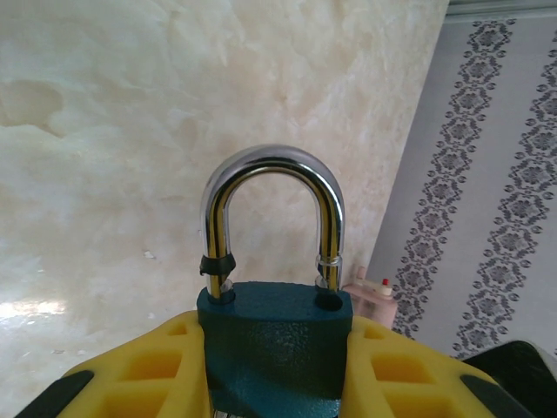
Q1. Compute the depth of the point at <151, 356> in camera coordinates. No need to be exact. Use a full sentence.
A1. The camera is separated from the point at <151, 356> by 70 mm.

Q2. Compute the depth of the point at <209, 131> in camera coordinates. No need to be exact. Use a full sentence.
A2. The camera is separated from the point at <209, 131> by 278 mm.

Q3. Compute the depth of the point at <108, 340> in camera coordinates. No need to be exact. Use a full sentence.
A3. The camera is separated from the point at <108, 340> by 254 mm.

